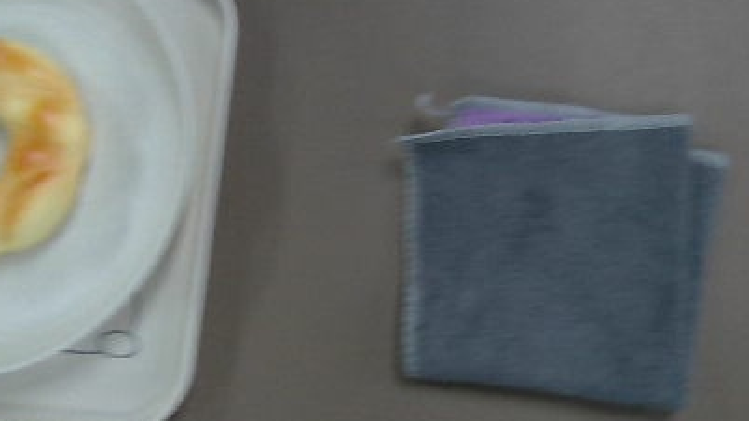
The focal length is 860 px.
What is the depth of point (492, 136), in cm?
38.3
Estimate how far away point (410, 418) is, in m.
0.378
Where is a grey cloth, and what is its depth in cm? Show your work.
Pixel: (558, 228)
Edge pixels: (405, 229), (702, 266)
Size in the image = sqrt((702 - 405)^2 + (266 - 229)^2) = 299 px
Real size ≈ 12.9 cm
Depth = focal length * real size / size in the image = 860 * 12.9 / 299 = 37.1 cm
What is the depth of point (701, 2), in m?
0.388
